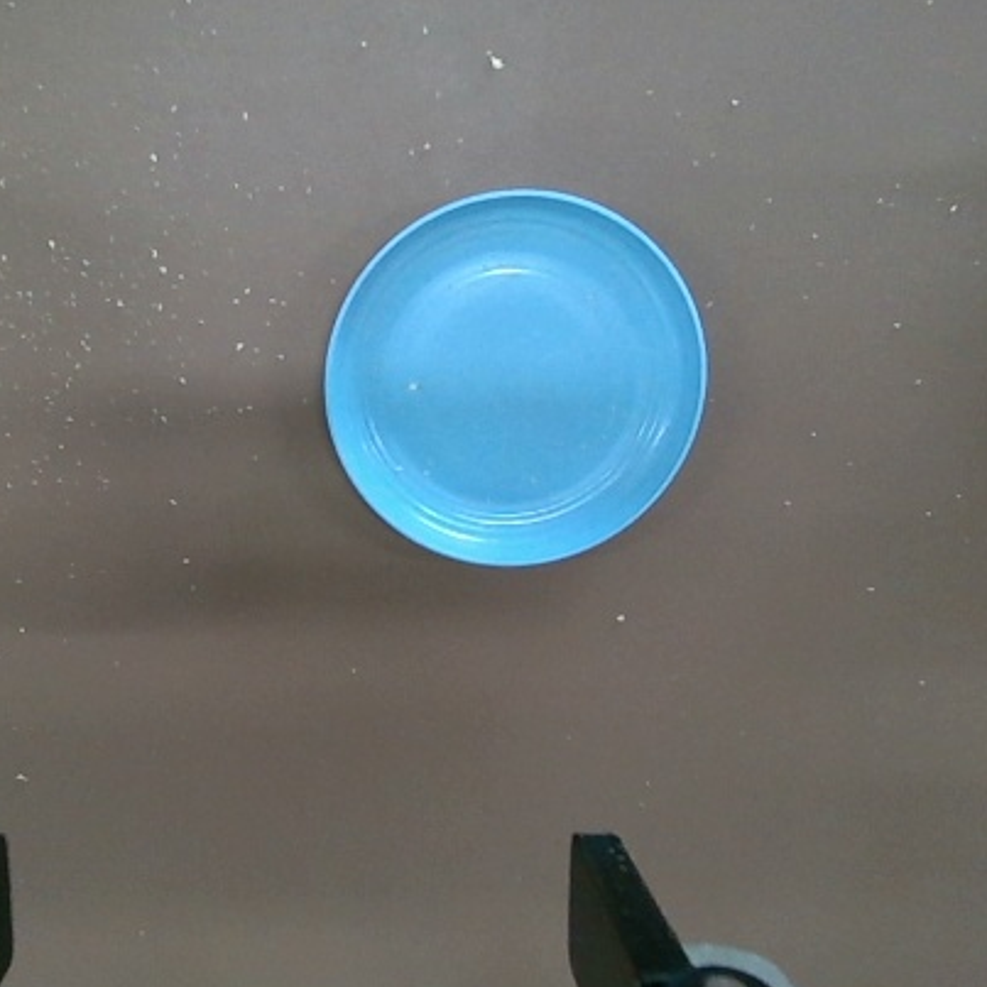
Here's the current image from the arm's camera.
**From the camera's perspective, does the blue plate at (517, 349) sit right or left of the hand?**
right

**In the photo, which way is away from the blue plate at (517, 349) for the gripper, vertically speaking?**
down

